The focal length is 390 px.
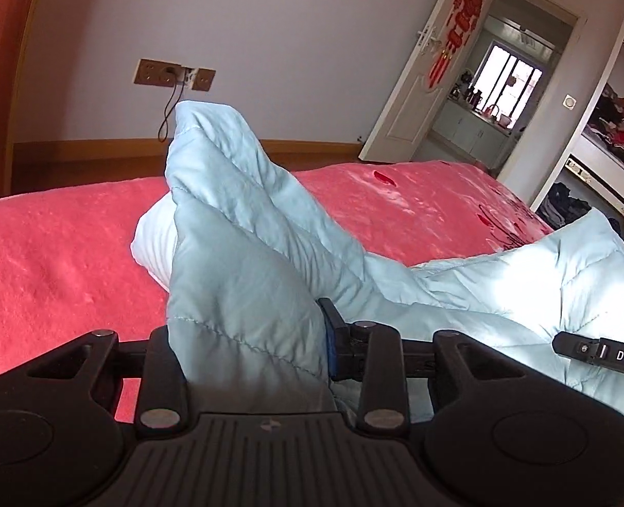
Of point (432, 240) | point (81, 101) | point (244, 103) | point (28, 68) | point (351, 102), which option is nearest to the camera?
point (432, 240)

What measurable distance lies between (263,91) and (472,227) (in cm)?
113.0

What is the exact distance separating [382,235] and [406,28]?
1938mm

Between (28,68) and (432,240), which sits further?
(28,68)

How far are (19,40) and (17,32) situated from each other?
0.02m

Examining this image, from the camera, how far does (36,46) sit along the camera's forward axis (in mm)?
702

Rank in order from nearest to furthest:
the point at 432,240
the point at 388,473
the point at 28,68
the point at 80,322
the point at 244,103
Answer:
the point at 388,473 → the point at 80,322 → the point at 432,240 → the point at 28,68 → the point at 244,103

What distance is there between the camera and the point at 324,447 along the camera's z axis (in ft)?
0.19

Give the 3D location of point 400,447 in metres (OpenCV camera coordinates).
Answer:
(0.015, 0.032, 0.057)

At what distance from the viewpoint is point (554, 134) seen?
204.5 cm

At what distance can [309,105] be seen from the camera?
1731mm

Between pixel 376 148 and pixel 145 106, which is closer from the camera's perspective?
pixel 145 106

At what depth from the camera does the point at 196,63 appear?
1140mm

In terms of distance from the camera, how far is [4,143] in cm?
57.3

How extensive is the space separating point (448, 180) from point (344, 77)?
116.9 cm

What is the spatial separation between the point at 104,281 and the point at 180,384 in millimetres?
148

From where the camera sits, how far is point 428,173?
2.580 feet

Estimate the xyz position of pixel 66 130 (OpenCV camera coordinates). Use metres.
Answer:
(-0.728, -0.354, 0.946)

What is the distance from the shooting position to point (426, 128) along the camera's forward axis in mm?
2714

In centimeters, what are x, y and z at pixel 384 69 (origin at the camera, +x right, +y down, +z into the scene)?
(42.2, -100.7, 196.2)

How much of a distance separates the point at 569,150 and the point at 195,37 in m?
2.03

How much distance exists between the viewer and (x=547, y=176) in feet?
6.71
